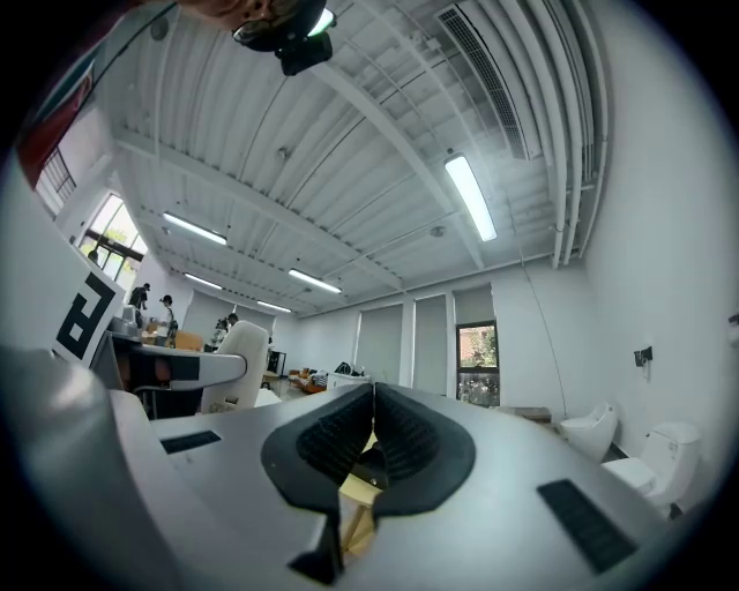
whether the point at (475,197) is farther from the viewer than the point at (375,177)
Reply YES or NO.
NO.
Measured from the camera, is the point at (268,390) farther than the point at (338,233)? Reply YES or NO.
NO.
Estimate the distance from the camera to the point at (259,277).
4.81 meters.
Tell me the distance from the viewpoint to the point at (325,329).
5.91 meters.
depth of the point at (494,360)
2.75 meters.
